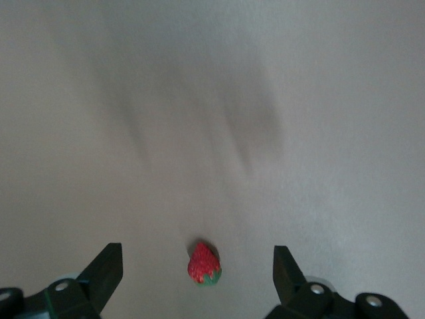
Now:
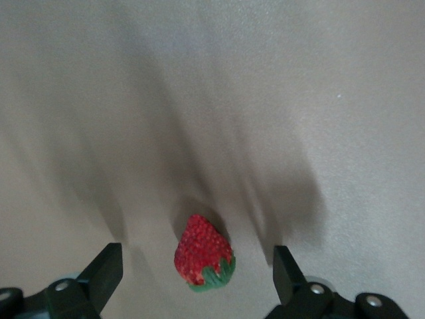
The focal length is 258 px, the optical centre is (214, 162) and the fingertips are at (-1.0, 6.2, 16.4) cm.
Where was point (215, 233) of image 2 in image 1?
[211, 255]
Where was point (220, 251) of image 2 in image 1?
[213, 265]
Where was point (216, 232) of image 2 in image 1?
[211, 254]
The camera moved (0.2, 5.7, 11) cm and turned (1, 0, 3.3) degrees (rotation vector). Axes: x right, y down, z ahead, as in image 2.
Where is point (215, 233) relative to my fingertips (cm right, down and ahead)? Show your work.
In image 1: (211, 255)
Lens distortion: small
Corrected for the turn = (211, 255) rotated by (-1, 0, -3.3) degrees = (217, 260)
Shift in y = 260 - 233 = 27 px
Pixels from centre = 260 - 162 = 98 px
Depth = (focal length × move down - pixels from centre × move ahead) / shift = (258 × 5.7 - 98 × 11) / 27 = (1470.6 - 1078) / 27 = 392.6 / 27 = 14.5 cm
Right of the camera = (x - centre x) × depth / focal length = (215 - 214) × 14.5 / 258 = 0.1 cm
Down from the camera = (y - centre y) × depth / focal length = (233 - 162) × 14.5 / 258 = 4.0 cm
From the fingertips = (right, down, depth) - fingertips = (0.1, 4.0, 14.5) - (-1.0, 6.2, 16.4) = (1.1, -2.2, -1.9) cm
Between the fingers? no
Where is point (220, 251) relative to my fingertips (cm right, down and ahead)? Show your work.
In image 1: (213, 265)
Lens distortion: small
Corrected for the turn = (213, 265) rotated by (-1, 0, -3.3) degrees = (219, 270)
Shift in y = 270 - 251 = 19 px
Pixels from centre = 270 - 162 = 108 px
Depth = (focal length × move down - pixels from centre × move ahead) / shift = (258 × 5.7 - 108 × 11) / 19 = (1470.6 - 1188) / 19 = 282.6 / 19 = 14.9 cm
Right of the camera = (x - centre x) × depth / focal length = (220 - 214) × 14.9 / 258 = 0.3 cm
Down from the camera = (y - centre y) × depth / focal length = (251 - 162) × 14.9 / 258 = 5.1 cm
From the fingertips = (right, down, depth) - fingertips = (0.3, 5.1, 14.9) - (-1.0, 6.2, 16.4) = (1.3, -1.1, -1.5) cm
Between the fingers? maybe
